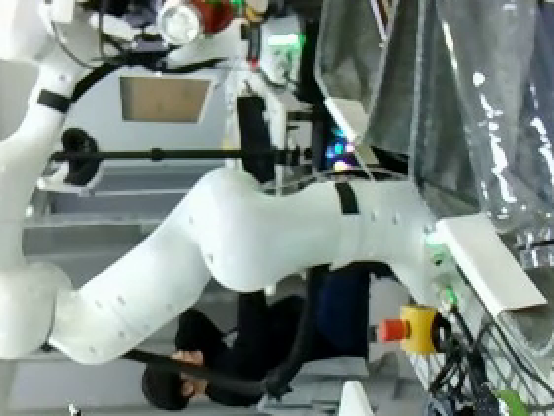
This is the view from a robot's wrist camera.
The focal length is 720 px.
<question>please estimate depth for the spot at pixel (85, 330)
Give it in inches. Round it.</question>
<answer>about 33 inches</answer>
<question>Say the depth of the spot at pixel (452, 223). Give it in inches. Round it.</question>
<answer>about 20 inches</answer>
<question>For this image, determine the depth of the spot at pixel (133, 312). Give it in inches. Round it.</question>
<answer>about 34 inches</answer>
